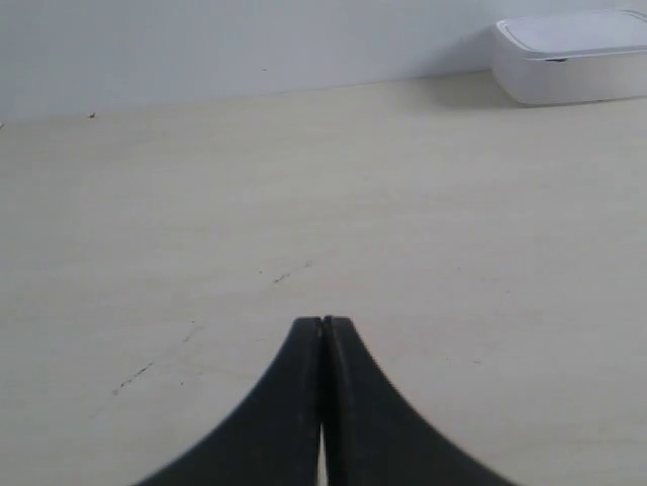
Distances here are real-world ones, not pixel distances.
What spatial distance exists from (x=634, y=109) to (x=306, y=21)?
1.248ft

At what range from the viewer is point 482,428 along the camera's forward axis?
267 mm

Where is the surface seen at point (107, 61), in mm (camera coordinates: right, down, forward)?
(-260, -194, 611)

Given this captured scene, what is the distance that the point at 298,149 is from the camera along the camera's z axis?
1.748 feet

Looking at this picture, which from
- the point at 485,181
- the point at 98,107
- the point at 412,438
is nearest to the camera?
the point at 412,438

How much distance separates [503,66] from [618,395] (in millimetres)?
430

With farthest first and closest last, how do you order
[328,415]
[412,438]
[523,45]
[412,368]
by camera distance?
[523,45]
[412,368]
[328,415]
[412,438]

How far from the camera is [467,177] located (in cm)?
46.2

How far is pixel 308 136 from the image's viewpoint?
21.83 inches

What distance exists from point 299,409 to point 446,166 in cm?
42.8

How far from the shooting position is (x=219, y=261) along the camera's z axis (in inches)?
15.54

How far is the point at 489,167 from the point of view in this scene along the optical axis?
18.56 inches

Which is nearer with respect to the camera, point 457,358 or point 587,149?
point 457,358

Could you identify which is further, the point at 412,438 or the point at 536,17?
the point at 536,17

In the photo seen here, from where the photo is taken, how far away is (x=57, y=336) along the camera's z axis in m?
0.345

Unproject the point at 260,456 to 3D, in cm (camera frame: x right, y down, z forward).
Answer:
(-0.8, 3.0, 6.4)

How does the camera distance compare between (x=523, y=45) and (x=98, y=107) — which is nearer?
(x=523, y=45)

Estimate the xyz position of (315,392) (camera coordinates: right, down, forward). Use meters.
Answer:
(-0.001, 0.030, 0.088)

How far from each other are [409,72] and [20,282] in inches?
19.87

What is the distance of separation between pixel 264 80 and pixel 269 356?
42.9 cm

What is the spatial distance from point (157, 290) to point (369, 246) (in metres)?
0.165

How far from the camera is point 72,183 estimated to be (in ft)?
1.678

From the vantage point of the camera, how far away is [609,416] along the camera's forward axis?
0.267m
